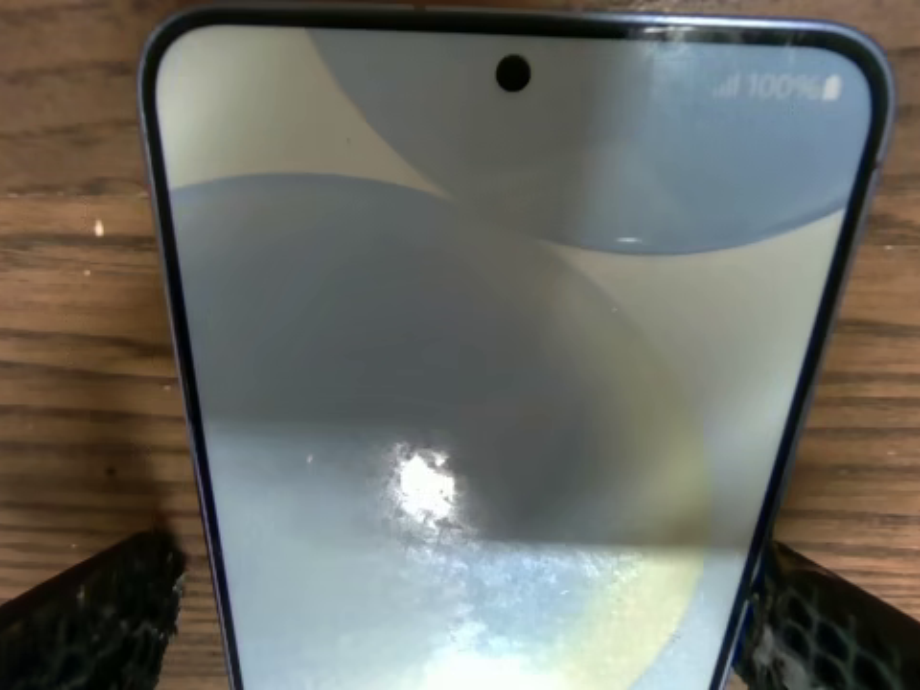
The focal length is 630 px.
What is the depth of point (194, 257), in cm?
7.1
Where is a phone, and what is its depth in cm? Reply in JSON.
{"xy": [510, 211], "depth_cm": 6.8}
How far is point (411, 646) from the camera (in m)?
0.09
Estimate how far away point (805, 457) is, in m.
0.09
